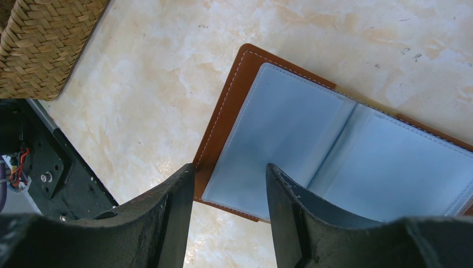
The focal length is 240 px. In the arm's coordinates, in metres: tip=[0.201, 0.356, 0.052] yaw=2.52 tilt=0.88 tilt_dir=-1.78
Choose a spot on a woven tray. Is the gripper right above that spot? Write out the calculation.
Woven tray: at (46, 26)
Where the gripper would land: (230, 168)
Offset right in the picture ≈ -0.165 m
Offset up in the picture ≈ 0.105 m
Picture right, in the arm's axes = (cos(yaw), sin(yaw)) = (cos(2.52), sin(2.52)) = (-0.813, 0.582)
Picture up, in the arm's axes = (-sin(yaw), cos(yaw)) = (-0.582, -0.813)
Move = offset right · picture right + offset up · picture up = -0.165 · (-0.813, 0.582) + 0.105 · (-0.582, -0.813) = (0.073, -0.181) m
Goal = tip + move = (0.201, 0.356) + (0.073, -0.181) = (0.274, 0.175) m
Distance to move = √(0.073² + (-0.181)²) = 0.195 m
Lined up (within 0.02 m)? 0.195 ≥ 0.02, so no
